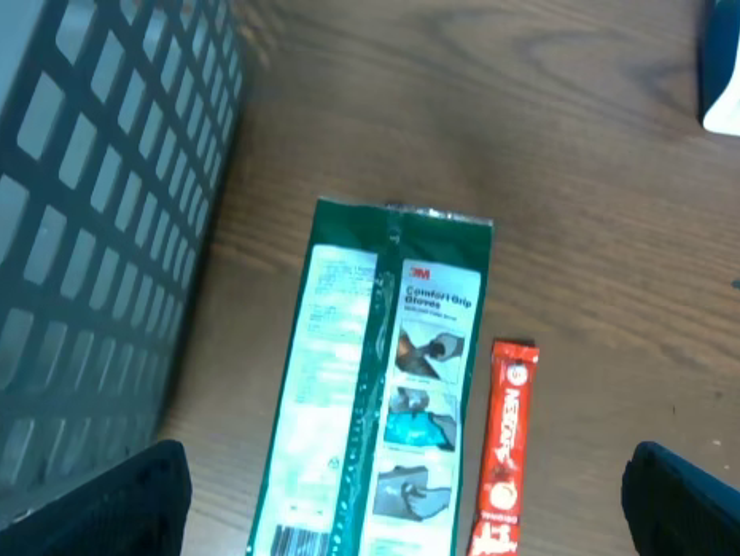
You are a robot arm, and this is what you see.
Turn this picture upside down. Is the small orange-edged packet @ (514, 403) then on the right or left of the long green glove package?

Left

Hit the small orange-edged packet @ (514, 403) from its left side, as seen in the image: would it move toward the picture's middle?

No

With pixel rows counted downward from the top edge, which has the smaller row number, the small orange-edged packet @ (514, 403) or the long green glove package?

The small orange-edged packet

In top-left-origin pixel coordinates, would checking whether the y of the small orange-edged packet @ (514, 403) exceeds the y of the long green glove package return true?

No

